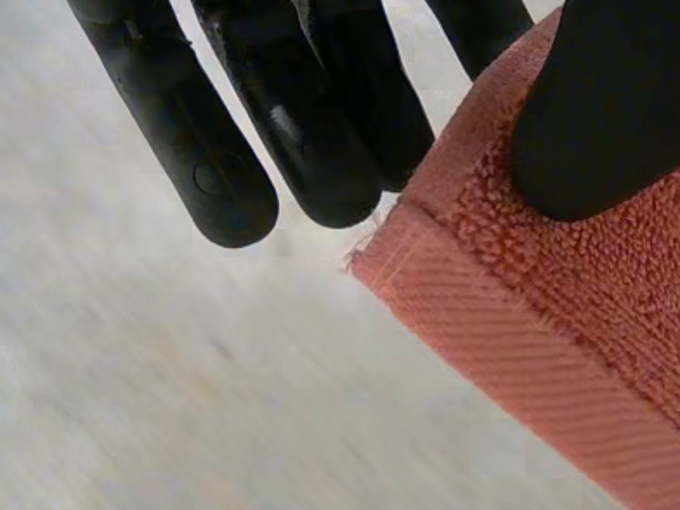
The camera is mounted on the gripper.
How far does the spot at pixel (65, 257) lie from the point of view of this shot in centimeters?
71.7 centimetres.

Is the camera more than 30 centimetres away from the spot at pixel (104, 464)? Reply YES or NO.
YES.

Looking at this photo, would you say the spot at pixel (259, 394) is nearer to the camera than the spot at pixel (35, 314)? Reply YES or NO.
YES.

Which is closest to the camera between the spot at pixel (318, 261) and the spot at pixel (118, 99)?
The spot at pixel (318, 261).

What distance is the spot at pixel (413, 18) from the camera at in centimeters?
70.4 centimetres.

